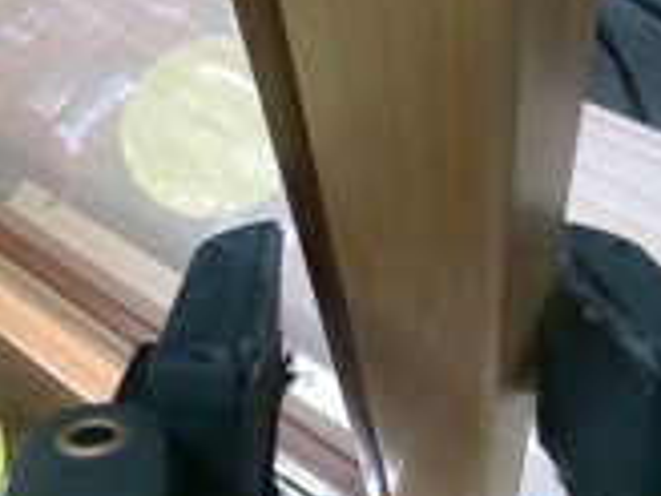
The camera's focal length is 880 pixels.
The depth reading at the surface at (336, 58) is 6.5 cm.
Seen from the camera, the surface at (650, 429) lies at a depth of 7.1 cm.
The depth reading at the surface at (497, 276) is 7.4 cm.
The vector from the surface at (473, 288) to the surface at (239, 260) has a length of 2.3 cm.
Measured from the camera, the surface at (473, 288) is 7.6 cm away.
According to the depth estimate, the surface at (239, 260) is 8.5 cm from the camera.
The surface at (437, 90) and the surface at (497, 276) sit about 1.9 cm from each other.
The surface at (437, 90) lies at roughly 6.2 cm from the camera.
